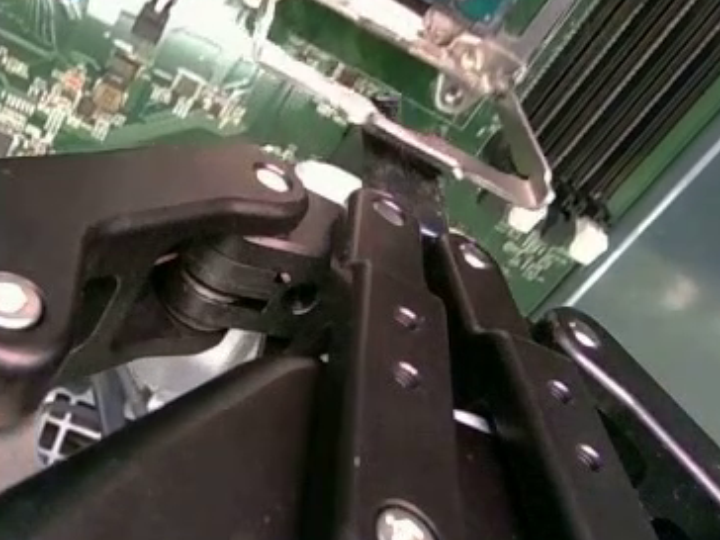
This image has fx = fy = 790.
1. which one closer to camera, the spot at pixel 398,194 or the spot at pixel 663,155?
spot at pixel 398,194
2. From the camera's point of view, which is nearer: the spot at pixel 457,119 or the spot at pixel 353,141?
spot at pixel 353,141
3. how far the spot at pixel 173,337 from the spot at pixel 32,321
Report lengths in cm. Digits only.
3.9
4. Is the spot at pixel 626,34 or is the spot at pixel 173,337 the farther one from the camera?
spot at pixel 626,34
5. Distance between the spot at pixel 353,141 and the spot at pixel 398,194 please
Report lengths in cm. Digits only.
2.2
6. The spot at pixel 32,321 — depth, in cm? Digits only.
6.9
7. Report the point-to-point distance between the spot at pixel 626,34 and the spot at pixel 457,119. Report lengths in cm. Digits only.
4.6
